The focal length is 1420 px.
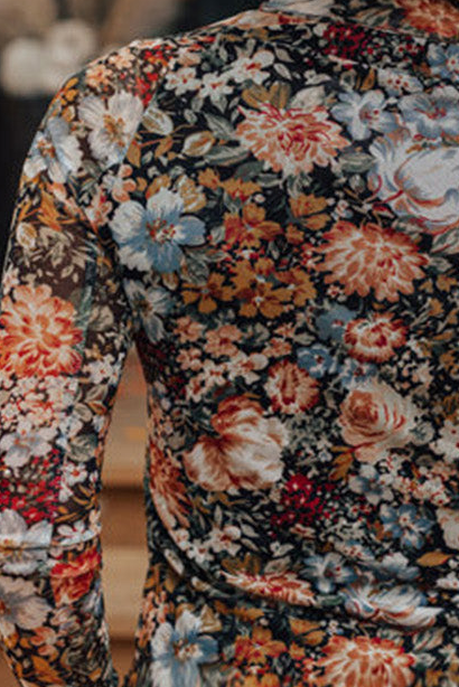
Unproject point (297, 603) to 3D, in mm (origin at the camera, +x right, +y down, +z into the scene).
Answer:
(42, 161, 873)

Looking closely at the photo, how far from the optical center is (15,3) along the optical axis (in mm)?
3810

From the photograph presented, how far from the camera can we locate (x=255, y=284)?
82cm

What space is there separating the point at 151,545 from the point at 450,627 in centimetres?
21

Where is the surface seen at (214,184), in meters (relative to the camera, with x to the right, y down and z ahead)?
(-0.01, -0.09, 0.82)

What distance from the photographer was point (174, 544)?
35.9 inches

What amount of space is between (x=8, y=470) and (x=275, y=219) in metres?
0.23

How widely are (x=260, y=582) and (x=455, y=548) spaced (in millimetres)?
122

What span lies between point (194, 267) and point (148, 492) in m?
0.20

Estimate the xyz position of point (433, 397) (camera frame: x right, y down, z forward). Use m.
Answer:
(0.12, 0.03, 0.84)

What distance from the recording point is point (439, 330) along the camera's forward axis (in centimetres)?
82

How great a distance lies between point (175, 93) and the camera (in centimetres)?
83

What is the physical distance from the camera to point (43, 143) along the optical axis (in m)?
0.84

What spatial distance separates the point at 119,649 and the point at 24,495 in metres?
1.56

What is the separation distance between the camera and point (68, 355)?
0.86m

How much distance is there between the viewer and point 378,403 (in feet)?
2.74

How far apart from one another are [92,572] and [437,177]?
1.10ft

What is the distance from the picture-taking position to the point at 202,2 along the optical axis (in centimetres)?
548
